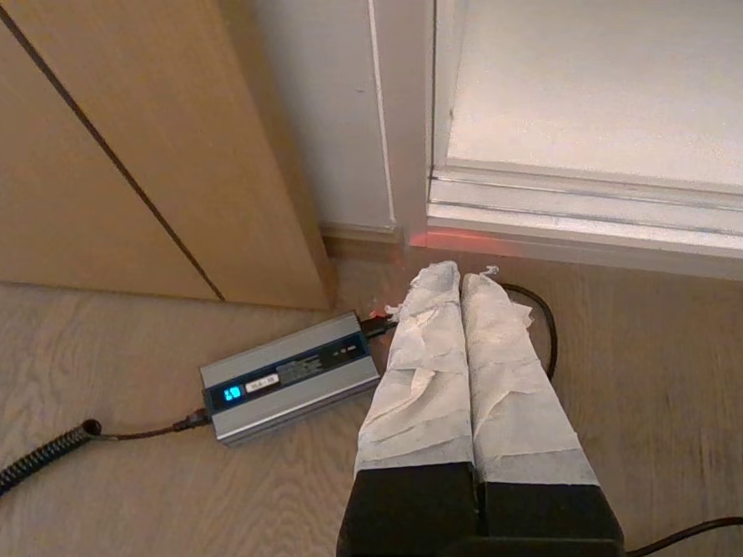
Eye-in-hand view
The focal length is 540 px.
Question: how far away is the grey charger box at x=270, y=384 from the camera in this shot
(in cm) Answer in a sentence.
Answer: Relative to the camera, the grey charger box at x=270, y=384 sits at a depth of 66.6 cm.

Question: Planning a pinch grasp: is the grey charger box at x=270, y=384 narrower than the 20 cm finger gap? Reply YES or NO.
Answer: YES

